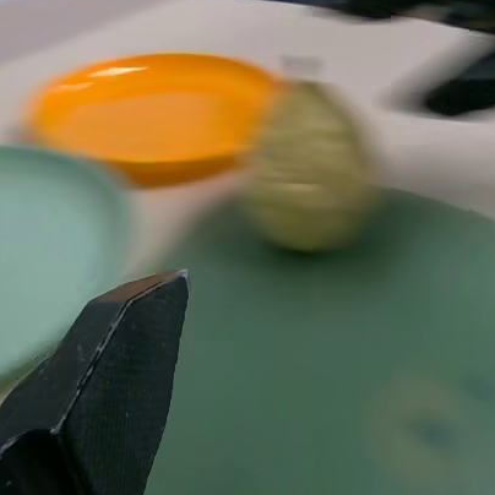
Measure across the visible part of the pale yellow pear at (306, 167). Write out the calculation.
Real size ≈ 6.8 cm
Opposite edges: (255, 142), (375, 202)
Size in the image = sqrt((375 - 255)^2 + (202 - 142)^2) = 134 px
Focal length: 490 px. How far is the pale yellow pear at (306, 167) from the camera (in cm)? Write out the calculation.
Depth = focal length * real size / size in the image = 490 * 6.8 / 134 = 24.9 cm
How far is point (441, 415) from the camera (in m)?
0.192
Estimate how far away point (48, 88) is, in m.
0.381
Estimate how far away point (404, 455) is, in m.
0.179
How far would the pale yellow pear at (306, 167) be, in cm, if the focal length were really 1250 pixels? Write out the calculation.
Depth = focal length * real size / size in the image = 1250 * 6.8 / 134 = 63.4 cm
